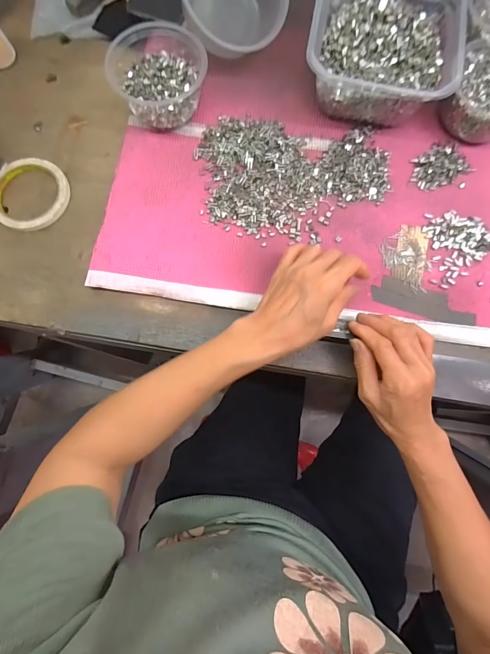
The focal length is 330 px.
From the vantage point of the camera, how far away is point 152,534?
1.468 feet

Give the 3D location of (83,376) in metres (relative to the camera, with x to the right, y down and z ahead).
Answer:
(-0.450, 0.138, 0.933)

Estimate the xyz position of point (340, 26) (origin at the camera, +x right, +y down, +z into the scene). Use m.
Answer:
(0.119, -0.372, 0.414)

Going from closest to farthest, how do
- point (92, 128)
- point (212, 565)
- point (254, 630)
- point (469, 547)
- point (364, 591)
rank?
point (254, 630), point (212, 565), point (469, 547), point (364, 591), point (92, 128)

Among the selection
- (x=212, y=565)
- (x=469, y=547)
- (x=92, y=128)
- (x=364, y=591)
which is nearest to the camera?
(x=212, y=565)

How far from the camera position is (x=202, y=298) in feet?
1.31

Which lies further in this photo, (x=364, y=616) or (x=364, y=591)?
(x=364, y=591)

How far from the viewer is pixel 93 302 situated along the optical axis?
0.41m

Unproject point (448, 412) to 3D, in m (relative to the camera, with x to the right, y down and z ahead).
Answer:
(0.622, 0.261, 1.021)

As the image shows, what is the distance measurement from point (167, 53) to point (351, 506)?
25.40 inches

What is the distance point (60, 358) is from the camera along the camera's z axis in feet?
3.51

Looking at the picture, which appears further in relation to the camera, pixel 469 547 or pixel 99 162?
pixel 99 162

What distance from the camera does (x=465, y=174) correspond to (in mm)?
426

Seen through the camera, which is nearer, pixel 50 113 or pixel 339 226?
pixel 339 226

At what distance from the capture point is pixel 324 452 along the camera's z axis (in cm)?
58.0

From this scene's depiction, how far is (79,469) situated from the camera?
0.28 m

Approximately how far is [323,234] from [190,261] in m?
0.17

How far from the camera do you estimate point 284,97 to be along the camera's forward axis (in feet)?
1.46

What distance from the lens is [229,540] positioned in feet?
1.08

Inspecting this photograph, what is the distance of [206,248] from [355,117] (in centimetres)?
25.5

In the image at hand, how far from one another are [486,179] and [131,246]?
1.506ft

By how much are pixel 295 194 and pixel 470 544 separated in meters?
0.41

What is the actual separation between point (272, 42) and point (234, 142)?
136 mm
